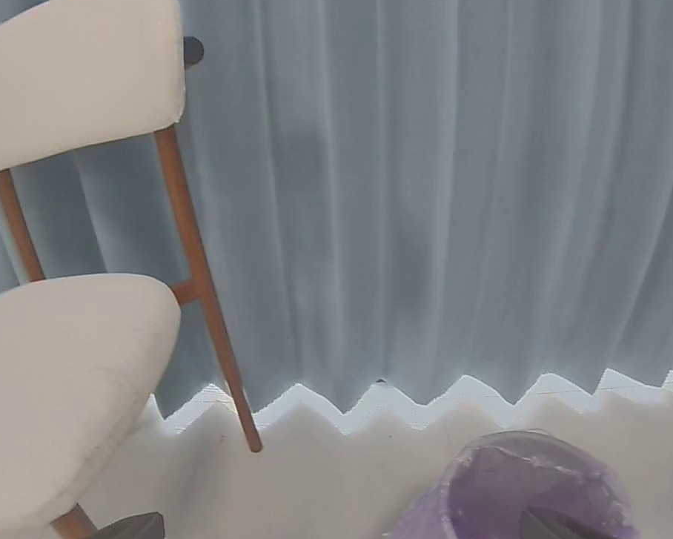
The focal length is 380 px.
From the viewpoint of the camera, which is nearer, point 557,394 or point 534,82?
point 534,82

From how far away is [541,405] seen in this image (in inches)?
31.47

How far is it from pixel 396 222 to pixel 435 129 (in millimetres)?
186

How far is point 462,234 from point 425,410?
0.41m

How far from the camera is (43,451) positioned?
19.7 cm

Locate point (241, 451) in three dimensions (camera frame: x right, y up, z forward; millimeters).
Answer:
(-195, -367, 717)

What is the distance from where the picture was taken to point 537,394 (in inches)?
32.74

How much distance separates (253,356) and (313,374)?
140 millimetres

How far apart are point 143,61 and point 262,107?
0.29m

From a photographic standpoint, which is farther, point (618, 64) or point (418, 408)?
point (418, 408)

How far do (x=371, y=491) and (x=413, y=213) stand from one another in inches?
19.85

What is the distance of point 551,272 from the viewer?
2.073 ft

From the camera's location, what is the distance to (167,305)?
0.41 meters

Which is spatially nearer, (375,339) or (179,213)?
(179,213)

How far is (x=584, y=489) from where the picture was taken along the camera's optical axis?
360 mm

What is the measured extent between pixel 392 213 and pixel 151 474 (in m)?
0.70

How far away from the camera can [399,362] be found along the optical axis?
0.80 meters

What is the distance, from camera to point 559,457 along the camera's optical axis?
1.334ft

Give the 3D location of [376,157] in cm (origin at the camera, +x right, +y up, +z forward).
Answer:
(6.9, 19.2, 65.4)

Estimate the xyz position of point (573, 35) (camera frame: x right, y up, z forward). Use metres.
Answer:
(0.355, 0.366, 0.493)

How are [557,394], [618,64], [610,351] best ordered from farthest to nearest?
[557,394] > [610,351] > [618,64]

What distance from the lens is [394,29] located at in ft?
1.84

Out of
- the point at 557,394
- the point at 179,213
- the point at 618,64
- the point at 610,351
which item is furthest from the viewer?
the point at 557,394
